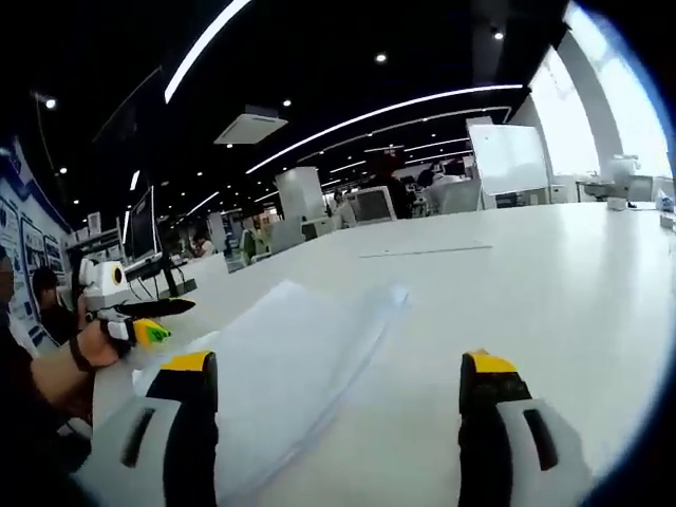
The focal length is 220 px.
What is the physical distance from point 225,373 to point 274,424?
0.295 feet

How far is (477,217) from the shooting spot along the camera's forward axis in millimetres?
685

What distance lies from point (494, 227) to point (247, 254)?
8.094 ft

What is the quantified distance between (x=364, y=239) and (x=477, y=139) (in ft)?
4.83

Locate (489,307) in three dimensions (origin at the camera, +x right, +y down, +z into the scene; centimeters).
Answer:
(15.2, 5.2, 18.2)

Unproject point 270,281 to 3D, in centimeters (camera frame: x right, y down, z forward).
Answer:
(-15.3, 5.7, 48.7)

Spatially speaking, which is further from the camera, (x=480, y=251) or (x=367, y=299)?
(x=480, y=251)

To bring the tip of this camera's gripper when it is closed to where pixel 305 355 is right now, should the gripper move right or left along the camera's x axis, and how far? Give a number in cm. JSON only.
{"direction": "left", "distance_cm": 4.0}

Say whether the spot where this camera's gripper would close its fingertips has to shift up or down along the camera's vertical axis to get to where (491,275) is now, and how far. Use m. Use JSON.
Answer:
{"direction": "up", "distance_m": 0.030}

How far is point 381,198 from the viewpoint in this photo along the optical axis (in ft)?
6.06

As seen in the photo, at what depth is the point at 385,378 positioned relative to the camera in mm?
141

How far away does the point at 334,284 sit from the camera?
0.37m

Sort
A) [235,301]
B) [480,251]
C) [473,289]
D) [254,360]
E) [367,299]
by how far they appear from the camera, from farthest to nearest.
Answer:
1. [235,301]
2. [480,251]
3. [367,299]
4. [473,289]
5. [254,360]

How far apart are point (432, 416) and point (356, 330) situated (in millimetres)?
122

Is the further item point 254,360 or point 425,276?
point 425,276

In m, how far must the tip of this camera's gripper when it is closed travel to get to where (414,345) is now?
0.07

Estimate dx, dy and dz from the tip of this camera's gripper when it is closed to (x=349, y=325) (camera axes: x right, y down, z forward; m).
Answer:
(0.000, 0.016, 0.094)

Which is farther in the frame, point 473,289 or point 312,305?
point 312,305

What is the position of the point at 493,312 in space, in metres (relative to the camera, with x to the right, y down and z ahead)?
(0.151, 0.054, 0.173)

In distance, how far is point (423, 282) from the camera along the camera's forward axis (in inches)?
11.45

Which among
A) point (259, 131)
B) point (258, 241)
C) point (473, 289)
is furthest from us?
point (259, 131)

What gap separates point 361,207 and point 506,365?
2017 millimetres

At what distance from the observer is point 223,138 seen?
9.381 feet

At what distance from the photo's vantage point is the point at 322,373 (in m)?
0.15

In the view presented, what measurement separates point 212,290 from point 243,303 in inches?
8.65

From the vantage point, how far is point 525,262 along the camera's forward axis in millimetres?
243

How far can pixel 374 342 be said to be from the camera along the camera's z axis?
7.31 inches
